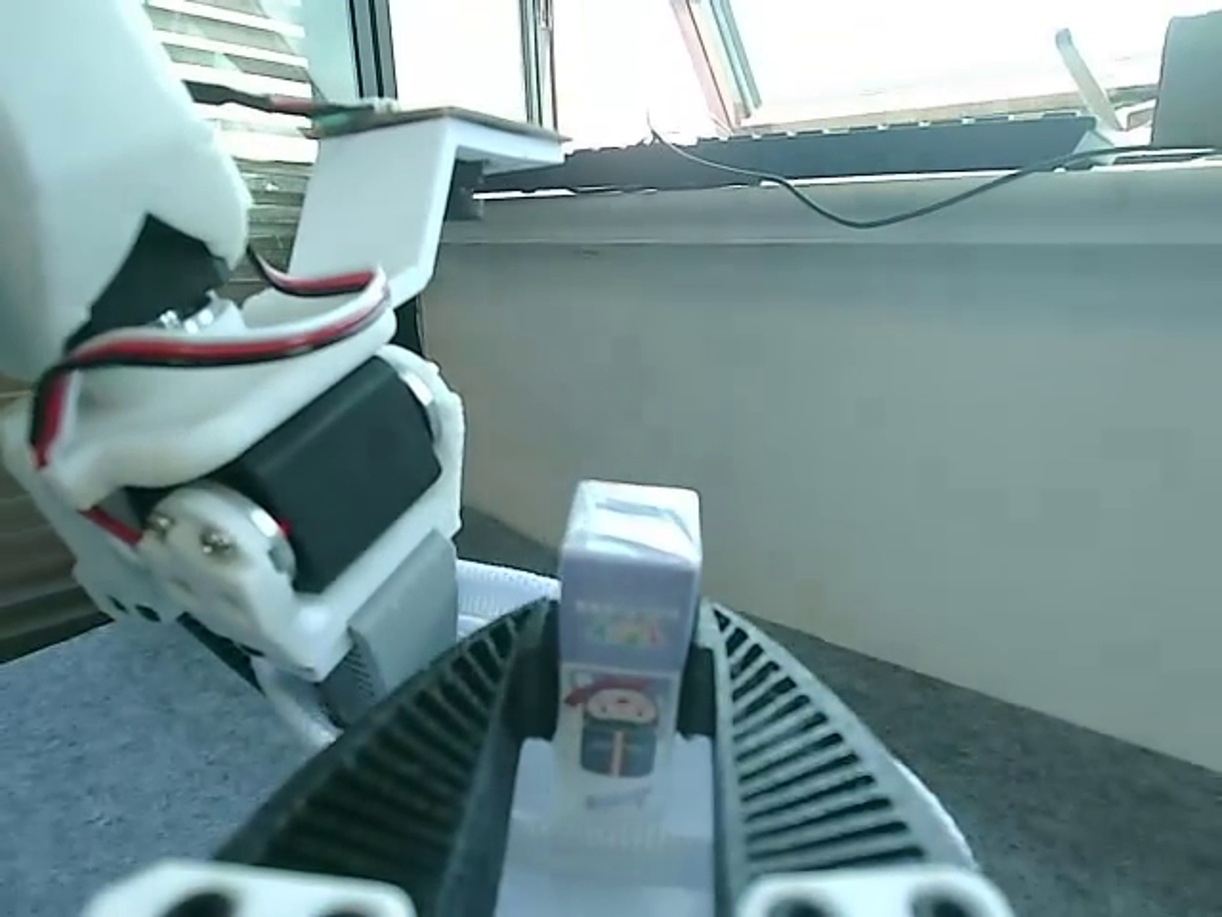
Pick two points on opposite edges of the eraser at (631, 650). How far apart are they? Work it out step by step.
True span ~ 1.7 cm
Edges: (561, 648), (689, 652)
Apparent span = sqrt((689 - 561)**2 + (652 - 648)**2) = 128 px
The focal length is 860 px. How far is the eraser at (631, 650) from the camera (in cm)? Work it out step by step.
Distance from the camera = focal length * true span / apparent span = 860 * 1.7 / 128 = 11.4 cm
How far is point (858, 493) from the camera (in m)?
0.487
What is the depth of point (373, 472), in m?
0.142
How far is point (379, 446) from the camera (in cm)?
14.2
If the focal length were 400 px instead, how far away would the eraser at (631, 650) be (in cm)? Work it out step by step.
Distance from the camera = focal length * true span / apparent span = 400 * 1.7 / 128 = 5.3 cm
